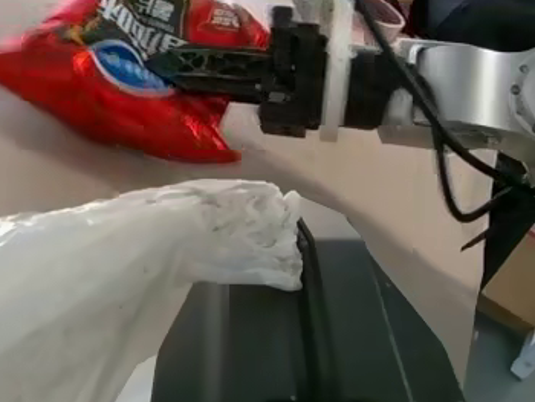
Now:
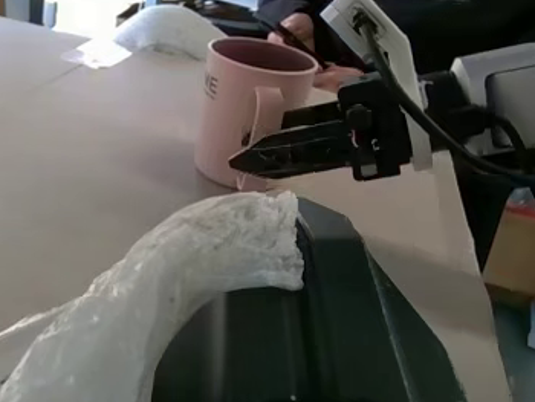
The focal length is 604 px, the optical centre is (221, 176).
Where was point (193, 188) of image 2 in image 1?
hidden
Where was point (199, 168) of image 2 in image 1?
hidden
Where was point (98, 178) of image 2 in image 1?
hidden
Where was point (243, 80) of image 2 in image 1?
hidden
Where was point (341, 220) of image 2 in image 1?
on the gripper
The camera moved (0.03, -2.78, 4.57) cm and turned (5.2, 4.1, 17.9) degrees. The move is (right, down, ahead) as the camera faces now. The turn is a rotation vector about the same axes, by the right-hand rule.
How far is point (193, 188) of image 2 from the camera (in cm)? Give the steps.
In image 1: hidden, so can't triangulate
Depth by eye ~ 42.4 cm
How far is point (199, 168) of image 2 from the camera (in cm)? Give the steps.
In image 1: hidden, so can't triangulate
Depth by eye ~ 45.1 cm
